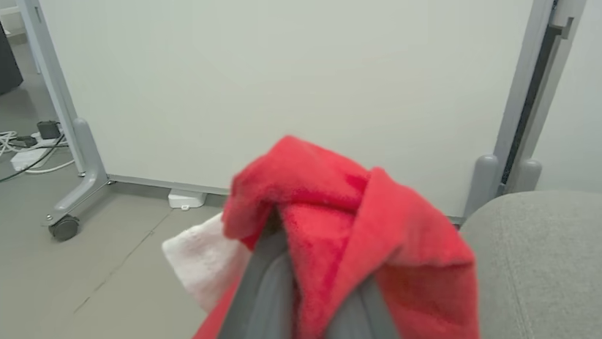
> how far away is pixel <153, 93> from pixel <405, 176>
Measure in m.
0.592 m
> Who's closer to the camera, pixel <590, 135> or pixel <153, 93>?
pixel <590, 135>
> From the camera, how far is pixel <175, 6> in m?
0.693 m
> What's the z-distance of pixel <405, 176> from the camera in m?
0.765 m
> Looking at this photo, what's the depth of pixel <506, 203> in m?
0.423 m
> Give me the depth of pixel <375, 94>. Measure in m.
0.687 m
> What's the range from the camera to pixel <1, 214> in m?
0.976 m
